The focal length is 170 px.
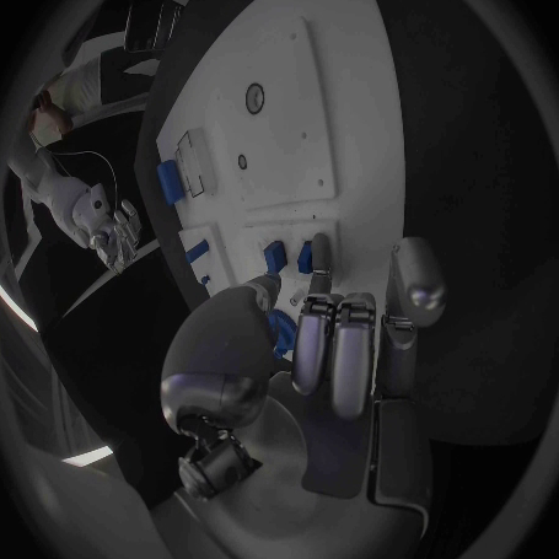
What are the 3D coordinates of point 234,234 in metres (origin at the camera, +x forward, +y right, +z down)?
(0.221, -0.062, -0.049)

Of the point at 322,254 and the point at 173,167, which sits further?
the point at 173,167

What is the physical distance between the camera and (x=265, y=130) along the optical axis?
12.0cm

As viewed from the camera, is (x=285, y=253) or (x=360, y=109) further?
(x=285, y=253)

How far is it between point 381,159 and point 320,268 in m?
0.079

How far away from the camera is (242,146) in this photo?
0.141 m

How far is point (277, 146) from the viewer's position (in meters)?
0.121

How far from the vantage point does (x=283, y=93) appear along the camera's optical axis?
9.7 cm

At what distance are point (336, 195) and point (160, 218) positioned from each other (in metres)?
0.537

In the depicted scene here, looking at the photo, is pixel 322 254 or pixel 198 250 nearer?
pixel 322 254

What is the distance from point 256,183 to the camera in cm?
15.1

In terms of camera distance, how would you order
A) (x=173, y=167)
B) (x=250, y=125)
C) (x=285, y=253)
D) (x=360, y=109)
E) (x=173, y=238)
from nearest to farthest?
(x=360, y=109) < (x=250, y=125) < (x=285, y=253) < (x=173, y=167) < (x=173, y=238)

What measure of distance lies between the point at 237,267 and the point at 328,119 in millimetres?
199

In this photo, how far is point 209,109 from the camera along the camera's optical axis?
14.9cm

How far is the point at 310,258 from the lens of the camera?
0.139 metres

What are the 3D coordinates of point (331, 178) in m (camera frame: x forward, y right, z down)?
(0.109, 0.037, -0.059)

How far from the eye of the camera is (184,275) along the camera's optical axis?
19.24 inches

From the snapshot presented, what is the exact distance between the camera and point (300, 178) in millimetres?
123

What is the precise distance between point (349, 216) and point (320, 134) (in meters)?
0.055

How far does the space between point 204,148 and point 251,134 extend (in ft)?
0.291

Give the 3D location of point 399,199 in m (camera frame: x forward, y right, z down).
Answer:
(0.093, 0.083, -0.045)

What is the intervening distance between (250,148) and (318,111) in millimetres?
71

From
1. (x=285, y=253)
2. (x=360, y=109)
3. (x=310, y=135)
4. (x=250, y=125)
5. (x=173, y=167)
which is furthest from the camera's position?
(x=173, y=167)
